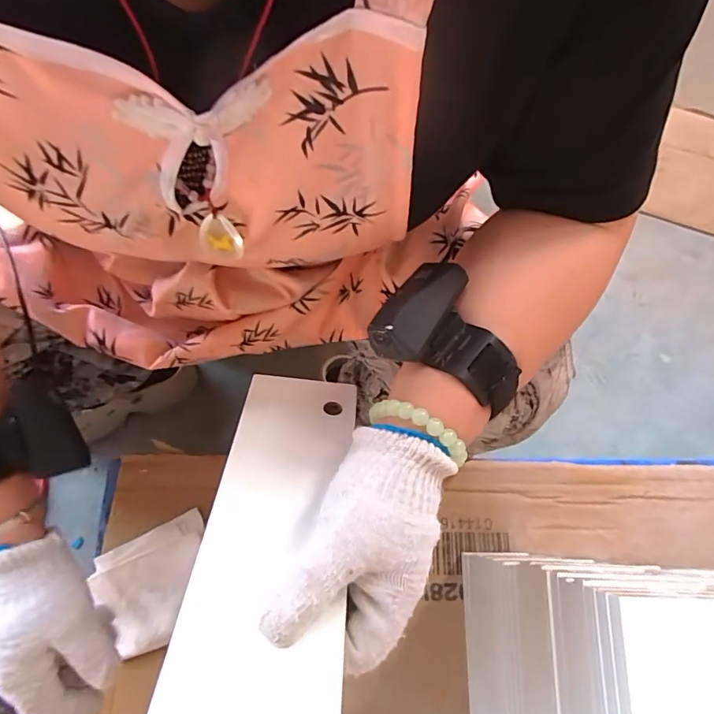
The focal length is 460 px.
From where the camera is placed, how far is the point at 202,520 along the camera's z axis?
0.56 metres

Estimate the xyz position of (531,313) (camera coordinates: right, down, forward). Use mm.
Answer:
(105, -25, 283)

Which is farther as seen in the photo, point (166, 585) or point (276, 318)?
point (166, 585)

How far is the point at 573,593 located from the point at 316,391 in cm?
22.9

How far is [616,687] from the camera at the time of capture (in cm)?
24.9

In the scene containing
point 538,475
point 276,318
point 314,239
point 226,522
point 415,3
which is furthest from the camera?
point 538,475

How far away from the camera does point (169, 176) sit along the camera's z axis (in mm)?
233

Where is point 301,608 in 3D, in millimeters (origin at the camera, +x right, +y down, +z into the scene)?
(-27, 120, 211)

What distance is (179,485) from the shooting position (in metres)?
0.57

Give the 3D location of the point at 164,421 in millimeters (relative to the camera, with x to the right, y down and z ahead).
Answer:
(-303, 104, 716)

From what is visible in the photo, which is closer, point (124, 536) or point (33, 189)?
point (33, 189)

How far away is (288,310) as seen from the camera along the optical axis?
0.39m

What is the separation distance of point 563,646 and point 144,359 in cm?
39.3

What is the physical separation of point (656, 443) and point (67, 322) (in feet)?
2.90

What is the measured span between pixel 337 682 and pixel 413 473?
0.10 m

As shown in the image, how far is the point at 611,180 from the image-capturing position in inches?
10.81

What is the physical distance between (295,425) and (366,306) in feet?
0.43

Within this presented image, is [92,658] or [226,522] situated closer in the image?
[226,522]

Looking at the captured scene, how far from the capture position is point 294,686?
202mm

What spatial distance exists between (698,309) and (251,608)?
3.284ft

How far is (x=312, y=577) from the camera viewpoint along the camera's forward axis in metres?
0.22

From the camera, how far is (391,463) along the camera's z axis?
24.2 cm

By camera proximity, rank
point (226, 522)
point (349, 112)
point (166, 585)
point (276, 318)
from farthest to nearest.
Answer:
point (166, 585)
point (276, 318)
point (226, 522)
point (349, 112)
